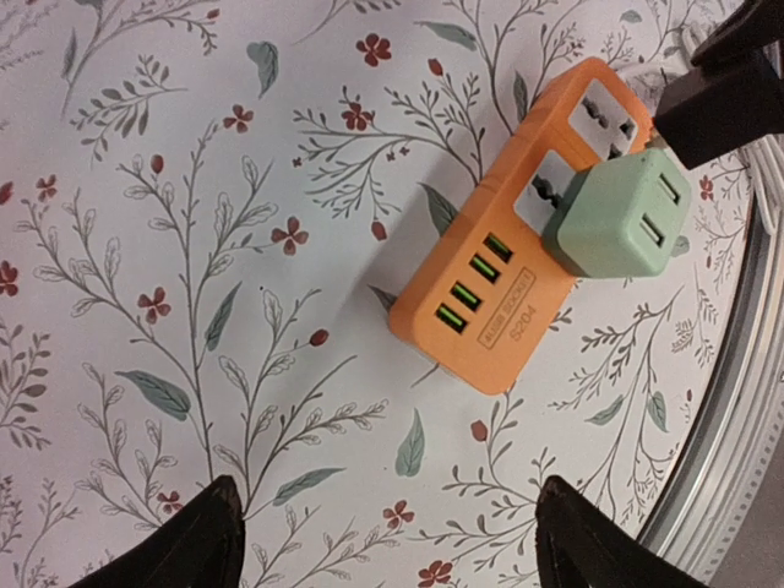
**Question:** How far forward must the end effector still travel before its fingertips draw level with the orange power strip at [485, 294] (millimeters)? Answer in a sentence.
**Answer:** Depth-wise, along the approach, the orange power strip at [485, 294] lies in front of the fingers by 70 millimeters.

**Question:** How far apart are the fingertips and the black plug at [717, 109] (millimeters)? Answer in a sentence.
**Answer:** Distance from the claw tips to the black plug at [717, 109] is estimated at 161 millimeters.

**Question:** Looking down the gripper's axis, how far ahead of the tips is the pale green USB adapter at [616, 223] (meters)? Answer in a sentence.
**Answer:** To be level with the pale green USB adapter at [616, 223], the gripper must still advance 0.047 meters.

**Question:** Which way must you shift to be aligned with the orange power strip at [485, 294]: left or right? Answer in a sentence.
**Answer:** To line up with the orange power strip at [485, 294], the gripper must shift right.

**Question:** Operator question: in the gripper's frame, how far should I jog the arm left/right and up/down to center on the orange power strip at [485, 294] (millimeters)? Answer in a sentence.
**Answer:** In the tool frame, pointing the fingers straight at the orange power strip at [485, 294] calls for a shift of 34 millimeters right and 23 millimeters up.

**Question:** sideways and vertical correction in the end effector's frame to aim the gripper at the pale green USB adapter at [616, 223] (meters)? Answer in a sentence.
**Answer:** To line the gripper up with the pale green USB adapter at [616, 223] in its own frame, it should move 0.068 meters right and 0.057 meters up.

